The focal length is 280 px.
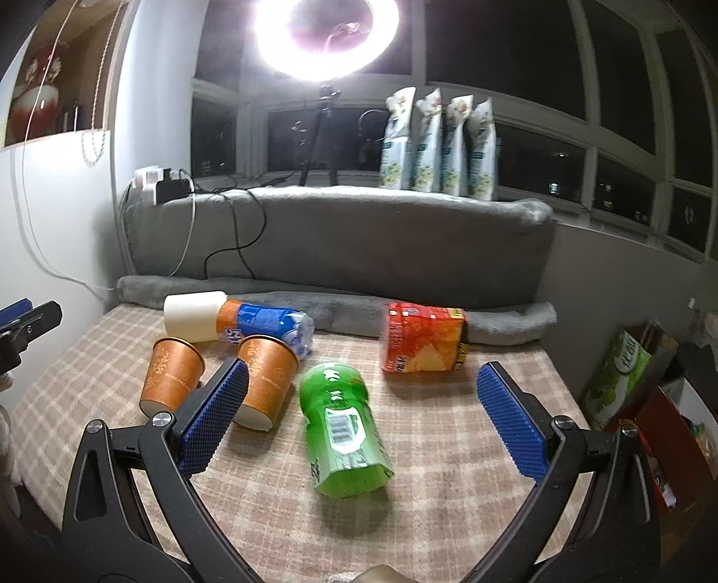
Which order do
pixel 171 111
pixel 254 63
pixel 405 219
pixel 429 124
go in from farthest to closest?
pixel 254 63 > pixel 171 111 > pixel 429 124 > pixel 405 219

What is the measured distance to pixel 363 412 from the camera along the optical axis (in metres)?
0.20

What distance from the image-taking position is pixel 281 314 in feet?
1.06

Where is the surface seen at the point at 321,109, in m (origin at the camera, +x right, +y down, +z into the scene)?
(-0.070, -0.313, 0.423)

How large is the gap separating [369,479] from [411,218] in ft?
1.06

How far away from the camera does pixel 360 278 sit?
42.1cm

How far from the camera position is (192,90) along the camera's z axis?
1.882 ft

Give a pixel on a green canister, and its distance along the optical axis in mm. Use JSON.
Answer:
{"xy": [343, 431], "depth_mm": 183}

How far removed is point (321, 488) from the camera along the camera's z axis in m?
0.16

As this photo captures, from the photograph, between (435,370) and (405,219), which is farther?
(405,219)

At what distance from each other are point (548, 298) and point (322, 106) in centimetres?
52.3

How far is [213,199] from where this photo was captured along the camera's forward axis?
0.40 meters

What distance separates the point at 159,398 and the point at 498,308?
0.47 metres

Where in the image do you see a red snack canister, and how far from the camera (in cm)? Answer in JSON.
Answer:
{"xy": [424, 343], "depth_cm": 28.5}

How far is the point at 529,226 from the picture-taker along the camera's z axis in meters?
0.35

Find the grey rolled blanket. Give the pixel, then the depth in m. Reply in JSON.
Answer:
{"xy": [507, 321], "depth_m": 0.357}

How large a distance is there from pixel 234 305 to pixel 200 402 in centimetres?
29.0

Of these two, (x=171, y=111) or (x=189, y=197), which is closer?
(x=189, y=197)

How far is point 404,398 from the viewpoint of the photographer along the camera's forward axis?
285 millimetres

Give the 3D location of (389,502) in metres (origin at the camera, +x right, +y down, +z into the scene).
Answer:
(0.023, 0.176, 0.170)
